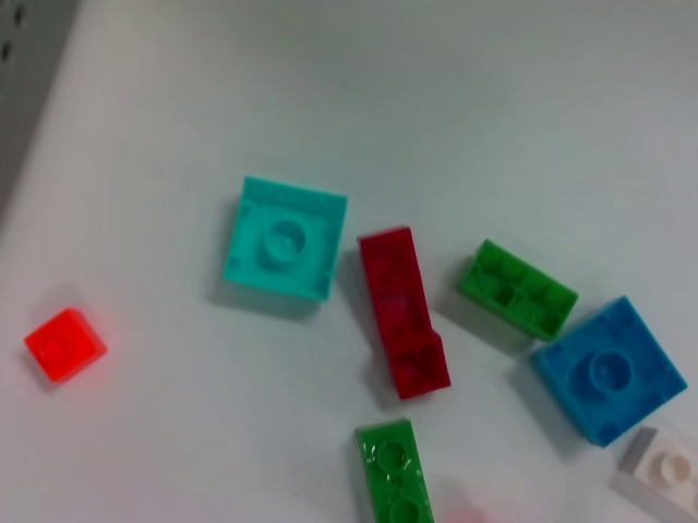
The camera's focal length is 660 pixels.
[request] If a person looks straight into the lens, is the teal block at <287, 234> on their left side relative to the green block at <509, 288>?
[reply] No
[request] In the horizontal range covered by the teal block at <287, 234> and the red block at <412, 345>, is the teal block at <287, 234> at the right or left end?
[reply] Left
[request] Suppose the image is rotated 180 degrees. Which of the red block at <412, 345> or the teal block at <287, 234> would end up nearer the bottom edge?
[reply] The teal block
